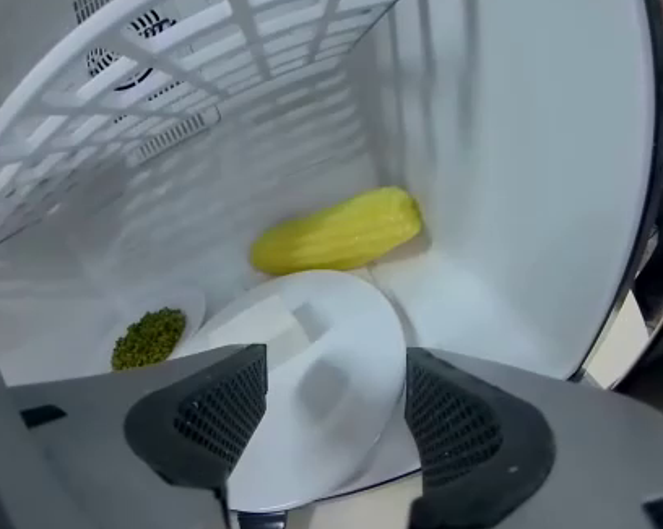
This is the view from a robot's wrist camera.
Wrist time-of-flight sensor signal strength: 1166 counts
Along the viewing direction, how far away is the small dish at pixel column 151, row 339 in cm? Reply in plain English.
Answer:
About 18.6 cm from the camera.
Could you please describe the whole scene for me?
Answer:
The gripper is reaching into a white compartment that looks like the inside of a refrigerator, with a white wire shelf above. Below the shelf are a long yellow vegetable-like item, a large white plate with a pale block on it, and a small dish holding something green and crumbly.
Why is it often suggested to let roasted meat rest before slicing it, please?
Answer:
Resting helps the meat hold on to its juices, so it stays moist when sliced.
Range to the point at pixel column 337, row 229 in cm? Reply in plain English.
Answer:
Roughly 17.5 cm.
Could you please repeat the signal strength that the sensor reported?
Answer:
1166 counts
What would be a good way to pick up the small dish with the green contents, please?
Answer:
Please grip it gently by the rim and keep it level so the green pieces don't spill.
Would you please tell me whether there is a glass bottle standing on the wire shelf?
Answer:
No, there is no glass bottle to be seen on the wire shelf.
